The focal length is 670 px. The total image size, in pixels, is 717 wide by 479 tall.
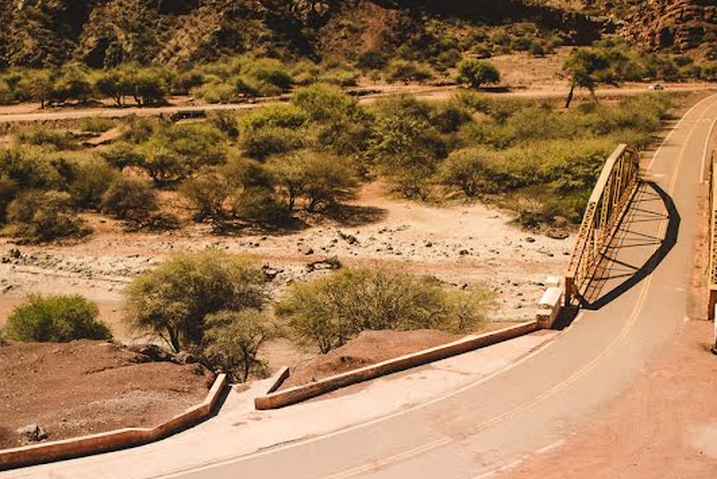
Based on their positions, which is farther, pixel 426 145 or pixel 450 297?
pixel 426 145

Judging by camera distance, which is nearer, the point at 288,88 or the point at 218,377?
the point at 218,377

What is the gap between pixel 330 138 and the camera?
57.2 metres

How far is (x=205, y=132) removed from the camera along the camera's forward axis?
191 feet

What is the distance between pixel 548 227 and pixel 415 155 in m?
15.4

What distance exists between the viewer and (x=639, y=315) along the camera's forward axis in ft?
77.7

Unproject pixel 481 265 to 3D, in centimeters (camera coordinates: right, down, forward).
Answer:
(658, 145, 3651)

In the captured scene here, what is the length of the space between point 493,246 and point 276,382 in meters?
23.5

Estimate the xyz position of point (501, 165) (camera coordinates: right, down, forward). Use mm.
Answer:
(10106, -5190, 48883)

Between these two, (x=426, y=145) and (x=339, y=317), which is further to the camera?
(x=426, y=145)

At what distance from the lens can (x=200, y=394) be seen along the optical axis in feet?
58.8

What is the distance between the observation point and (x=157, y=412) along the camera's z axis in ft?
53.1

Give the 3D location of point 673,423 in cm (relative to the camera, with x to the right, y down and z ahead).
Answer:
(731, 431, 1569)

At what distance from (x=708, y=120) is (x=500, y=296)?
134 ft

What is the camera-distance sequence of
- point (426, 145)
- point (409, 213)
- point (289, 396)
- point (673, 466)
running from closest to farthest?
point (673, 466) → point (289, 396) → point (409, 213) → point (426, 145)

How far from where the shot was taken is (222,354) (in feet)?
78.1

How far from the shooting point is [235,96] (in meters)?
77.5

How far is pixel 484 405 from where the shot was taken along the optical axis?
16.8 metres

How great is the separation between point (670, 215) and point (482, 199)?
14.4 meters

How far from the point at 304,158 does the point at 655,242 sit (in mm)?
24315

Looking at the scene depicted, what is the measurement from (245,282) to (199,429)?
13615 millimetres

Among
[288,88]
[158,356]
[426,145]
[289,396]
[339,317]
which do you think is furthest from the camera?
[288,88]

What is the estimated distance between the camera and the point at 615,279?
27342 millimetres
